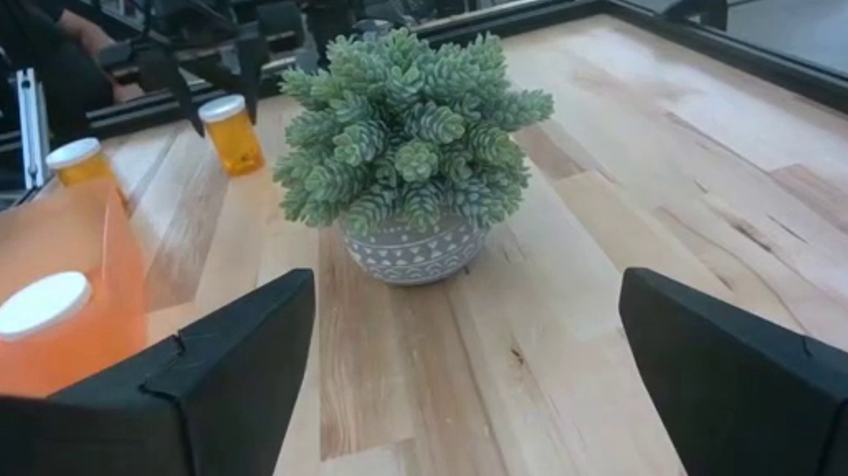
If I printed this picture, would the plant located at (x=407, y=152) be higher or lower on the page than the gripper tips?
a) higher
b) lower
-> a
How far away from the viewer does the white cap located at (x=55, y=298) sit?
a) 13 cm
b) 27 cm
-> b
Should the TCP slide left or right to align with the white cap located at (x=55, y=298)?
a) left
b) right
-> a
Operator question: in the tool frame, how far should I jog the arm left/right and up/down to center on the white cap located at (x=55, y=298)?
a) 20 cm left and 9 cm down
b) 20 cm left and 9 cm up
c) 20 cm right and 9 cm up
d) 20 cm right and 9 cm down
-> a
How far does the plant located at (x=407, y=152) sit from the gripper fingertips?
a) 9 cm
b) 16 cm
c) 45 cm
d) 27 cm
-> b
